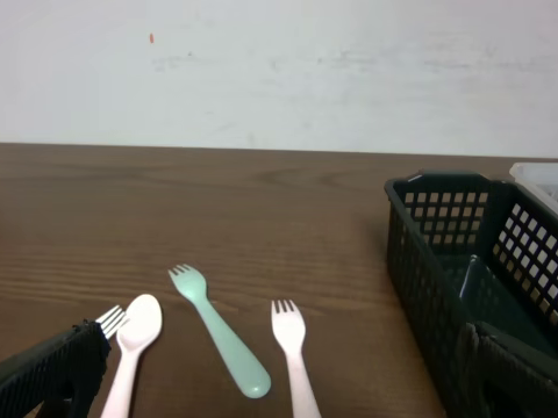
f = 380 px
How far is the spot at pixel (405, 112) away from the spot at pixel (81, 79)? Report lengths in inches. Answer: About 19.4 in
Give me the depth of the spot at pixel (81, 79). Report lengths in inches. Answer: About 22.2 in
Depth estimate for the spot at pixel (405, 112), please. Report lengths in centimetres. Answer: About 57.6 cm
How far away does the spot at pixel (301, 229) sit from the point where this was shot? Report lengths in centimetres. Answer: About 42.8 cm
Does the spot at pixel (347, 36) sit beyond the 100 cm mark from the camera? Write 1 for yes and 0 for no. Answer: 0
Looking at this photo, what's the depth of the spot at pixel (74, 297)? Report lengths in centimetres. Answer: About 33.0 cm
